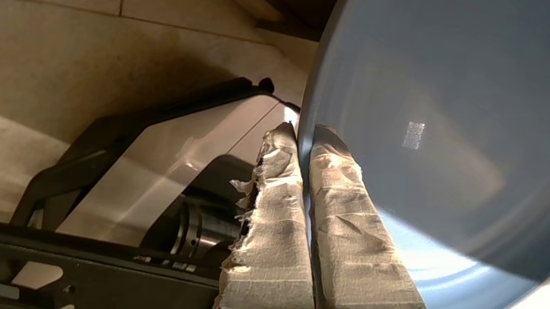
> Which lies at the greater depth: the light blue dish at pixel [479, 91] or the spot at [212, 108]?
The spot at [212, 108]
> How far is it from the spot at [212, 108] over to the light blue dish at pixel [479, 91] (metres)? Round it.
0.35 m
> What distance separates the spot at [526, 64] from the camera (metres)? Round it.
0.19 m
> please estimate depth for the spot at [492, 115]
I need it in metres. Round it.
0.19 m
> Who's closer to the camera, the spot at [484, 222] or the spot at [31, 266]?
The spot at [484, 222]
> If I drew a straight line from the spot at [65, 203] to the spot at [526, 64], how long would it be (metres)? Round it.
0.47 m
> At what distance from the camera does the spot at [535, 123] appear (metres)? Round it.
0.20 m
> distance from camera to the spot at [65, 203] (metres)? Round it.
0.47 m
